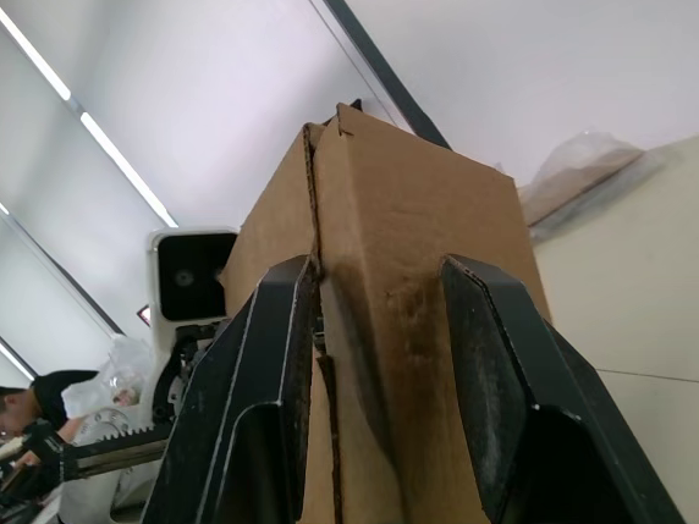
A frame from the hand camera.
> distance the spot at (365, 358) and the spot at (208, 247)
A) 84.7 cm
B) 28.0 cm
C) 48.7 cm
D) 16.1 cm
D)
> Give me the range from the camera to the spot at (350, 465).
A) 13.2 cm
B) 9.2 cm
B)
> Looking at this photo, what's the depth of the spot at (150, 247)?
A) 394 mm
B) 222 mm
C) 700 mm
B)
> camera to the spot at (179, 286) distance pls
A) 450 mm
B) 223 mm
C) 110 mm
B)
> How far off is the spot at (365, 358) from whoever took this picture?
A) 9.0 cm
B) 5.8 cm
A)
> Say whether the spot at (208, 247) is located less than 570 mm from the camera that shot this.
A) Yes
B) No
A)
